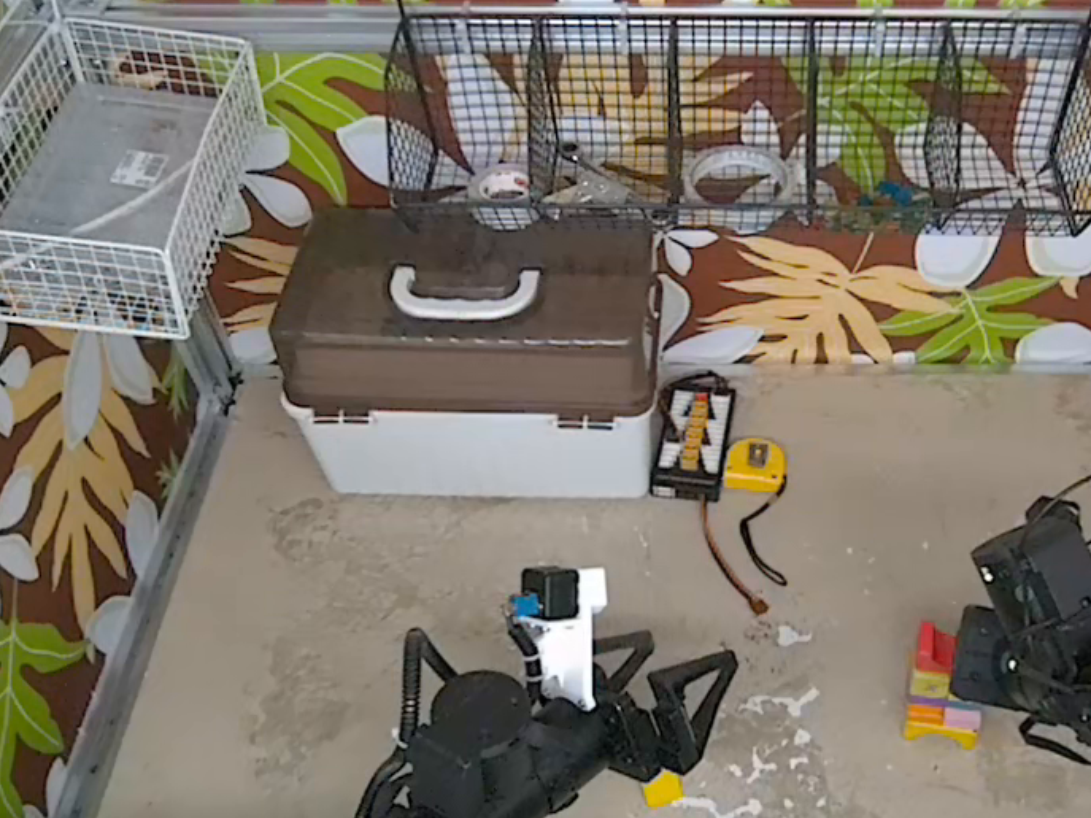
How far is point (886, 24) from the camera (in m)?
0.932
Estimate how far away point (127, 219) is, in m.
0.843
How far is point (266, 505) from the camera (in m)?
1.119
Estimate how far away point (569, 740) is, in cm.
73.3
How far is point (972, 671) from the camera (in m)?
0.792
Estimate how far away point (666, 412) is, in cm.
116.8
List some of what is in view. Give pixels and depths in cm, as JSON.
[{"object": "brown lid white toolbox", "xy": [442, 356], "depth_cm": 97.3}, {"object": "yellow tape measure", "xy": [755, 463], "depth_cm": 112.7}, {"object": "black charging board yellow connectors", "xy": [697, 412], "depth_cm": 117.3}]
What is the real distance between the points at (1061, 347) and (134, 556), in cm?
96.2
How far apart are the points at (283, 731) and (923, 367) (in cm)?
73.3
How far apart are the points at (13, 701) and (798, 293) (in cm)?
78.4
